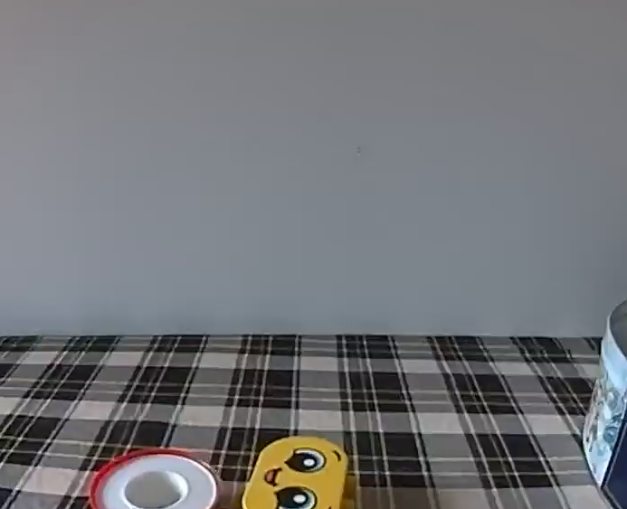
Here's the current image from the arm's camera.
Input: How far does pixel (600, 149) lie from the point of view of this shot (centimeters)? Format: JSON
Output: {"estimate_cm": 38.4}
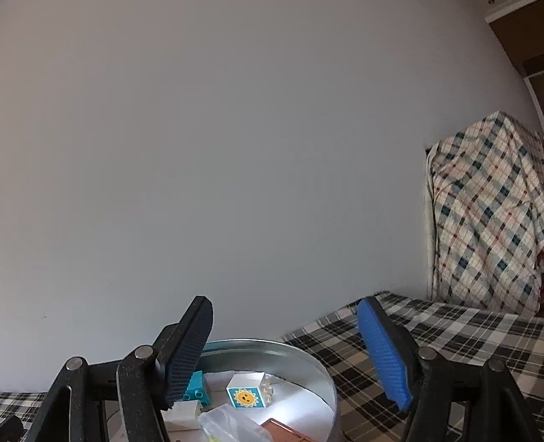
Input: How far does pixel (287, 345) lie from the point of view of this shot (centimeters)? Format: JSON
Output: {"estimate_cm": 24.6}
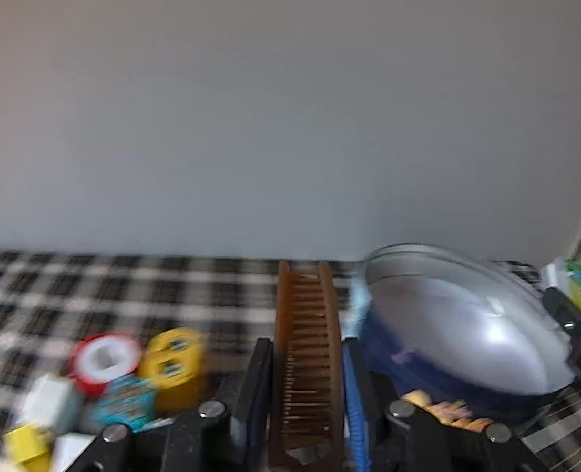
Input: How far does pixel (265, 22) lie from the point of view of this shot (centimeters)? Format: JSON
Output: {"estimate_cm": 31.3}
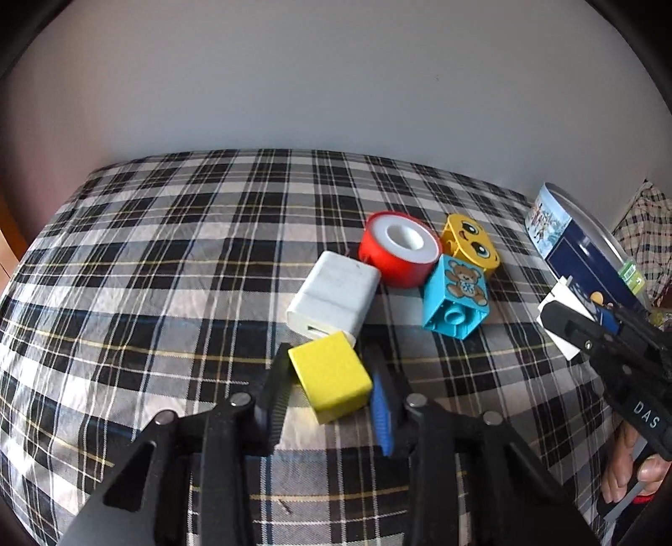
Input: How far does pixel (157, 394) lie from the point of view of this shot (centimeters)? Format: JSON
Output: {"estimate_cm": 10.0}
